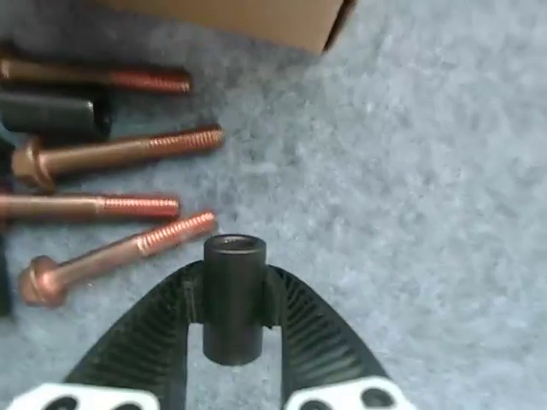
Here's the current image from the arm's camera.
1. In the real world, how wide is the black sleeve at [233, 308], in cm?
1.8 cm
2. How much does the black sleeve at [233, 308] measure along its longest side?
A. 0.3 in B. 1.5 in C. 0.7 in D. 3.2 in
B.
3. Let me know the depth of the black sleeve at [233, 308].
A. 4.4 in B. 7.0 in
A.
